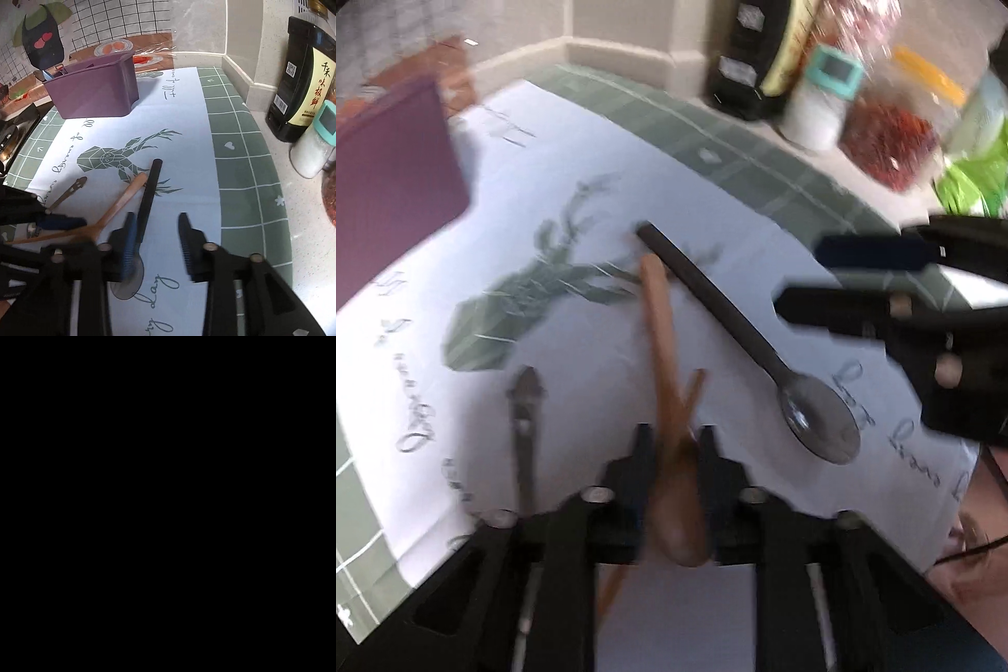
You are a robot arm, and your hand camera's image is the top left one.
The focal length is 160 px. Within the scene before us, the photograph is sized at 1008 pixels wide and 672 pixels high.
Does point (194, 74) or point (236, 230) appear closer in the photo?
point (236, 230)

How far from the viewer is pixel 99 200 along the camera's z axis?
181 millimetres

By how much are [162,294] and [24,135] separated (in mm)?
462

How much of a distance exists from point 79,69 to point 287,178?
1.441 feet

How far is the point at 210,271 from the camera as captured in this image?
0.203 ft

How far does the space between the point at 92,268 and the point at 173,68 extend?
1.533 ft

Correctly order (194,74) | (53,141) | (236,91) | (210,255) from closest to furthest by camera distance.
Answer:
(210,255), (53,141), (236,91), (194,74)

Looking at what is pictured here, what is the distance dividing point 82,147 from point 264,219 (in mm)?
283

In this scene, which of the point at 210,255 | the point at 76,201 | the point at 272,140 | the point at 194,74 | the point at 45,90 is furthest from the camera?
the point at 45,90

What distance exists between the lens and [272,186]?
0.162 m

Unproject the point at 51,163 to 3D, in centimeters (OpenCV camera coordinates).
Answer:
(-20.3, -1.1, 22.5)

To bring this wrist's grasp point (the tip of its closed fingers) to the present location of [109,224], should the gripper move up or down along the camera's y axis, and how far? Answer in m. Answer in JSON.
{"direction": "down", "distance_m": 0.020}

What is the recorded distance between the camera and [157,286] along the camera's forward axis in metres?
0.123

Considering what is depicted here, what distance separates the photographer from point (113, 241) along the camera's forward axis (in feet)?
0.267

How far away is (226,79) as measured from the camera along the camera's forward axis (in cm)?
30.9

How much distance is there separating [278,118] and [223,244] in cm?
21.8

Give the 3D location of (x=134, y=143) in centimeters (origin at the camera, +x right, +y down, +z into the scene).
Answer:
(-5.1, -3.7, 23.3)

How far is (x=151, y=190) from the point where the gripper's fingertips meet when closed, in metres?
0.058

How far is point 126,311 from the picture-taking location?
0.348 feet

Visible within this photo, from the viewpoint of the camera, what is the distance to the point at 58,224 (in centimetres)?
12.7

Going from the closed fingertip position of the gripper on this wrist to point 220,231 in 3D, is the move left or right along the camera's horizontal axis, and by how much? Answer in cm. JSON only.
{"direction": "right", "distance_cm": 6.5}

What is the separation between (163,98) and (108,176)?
19.4cm

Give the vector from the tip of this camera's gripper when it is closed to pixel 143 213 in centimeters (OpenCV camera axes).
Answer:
(-1.7, 0.6, 3.7)

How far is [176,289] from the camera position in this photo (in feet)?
0.396

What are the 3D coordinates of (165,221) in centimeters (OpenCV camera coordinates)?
(-0.3, 5.7, 16.3)

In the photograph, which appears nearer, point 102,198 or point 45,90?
point 102,198
